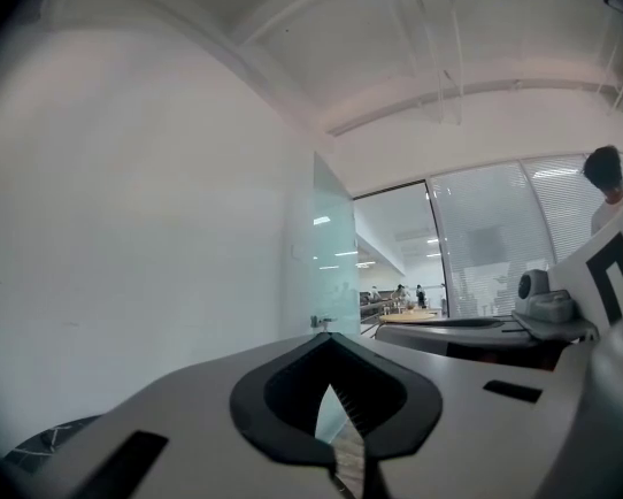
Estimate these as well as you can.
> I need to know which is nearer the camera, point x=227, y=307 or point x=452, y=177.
Point x=227, y=307.
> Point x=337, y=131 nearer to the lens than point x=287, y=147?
No.
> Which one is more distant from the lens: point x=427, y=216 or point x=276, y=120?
Point x=427, y=216.
